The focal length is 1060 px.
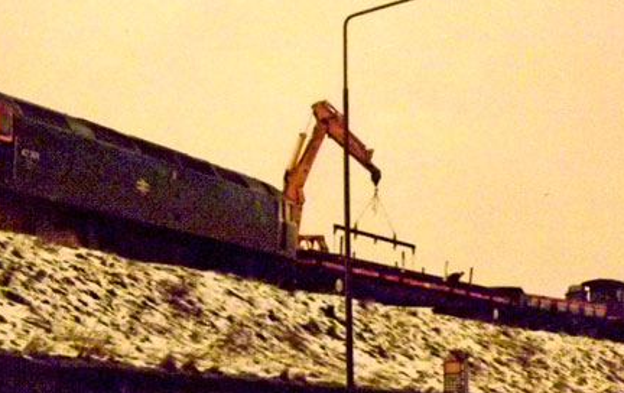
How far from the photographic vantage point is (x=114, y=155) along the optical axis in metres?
30.4

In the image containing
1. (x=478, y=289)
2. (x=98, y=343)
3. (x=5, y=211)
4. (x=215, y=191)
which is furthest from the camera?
(x=478, y=289)

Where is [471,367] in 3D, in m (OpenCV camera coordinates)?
(5.73, 6.15, 38.17)

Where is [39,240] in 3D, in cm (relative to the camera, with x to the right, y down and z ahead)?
(-709, 115, 2748)

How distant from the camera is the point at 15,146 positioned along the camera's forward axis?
88.1 feet

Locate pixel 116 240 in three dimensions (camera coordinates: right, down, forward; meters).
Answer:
(-5.79, 1.30, 31.28)

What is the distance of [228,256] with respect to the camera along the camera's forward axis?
3579cm

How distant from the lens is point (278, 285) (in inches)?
1433

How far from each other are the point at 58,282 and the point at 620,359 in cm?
3466

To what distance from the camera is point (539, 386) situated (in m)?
39.5

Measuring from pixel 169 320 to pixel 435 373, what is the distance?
1107 centimetres

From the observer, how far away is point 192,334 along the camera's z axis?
27.0 meters

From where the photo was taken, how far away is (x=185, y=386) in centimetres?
1991

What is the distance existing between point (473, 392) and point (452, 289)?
11001mm

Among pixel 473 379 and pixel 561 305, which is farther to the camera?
pixel 561 305

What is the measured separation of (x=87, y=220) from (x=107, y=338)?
25.9 feet

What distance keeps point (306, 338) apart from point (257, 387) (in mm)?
10202

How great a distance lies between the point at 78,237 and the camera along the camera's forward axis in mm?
29856

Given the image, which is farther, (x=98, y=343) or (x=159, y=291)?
(x=159, y=291)

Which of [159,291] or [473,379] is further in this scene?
[473,379]

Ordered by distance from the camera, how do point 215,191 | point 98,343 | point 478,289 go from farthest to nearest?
1. point 478,289
2. point 215,191
3. point 98,343

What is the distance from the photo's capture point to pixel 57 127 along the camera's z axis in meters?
28.7

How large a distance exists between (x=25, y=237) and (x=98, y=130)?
14.9 feet
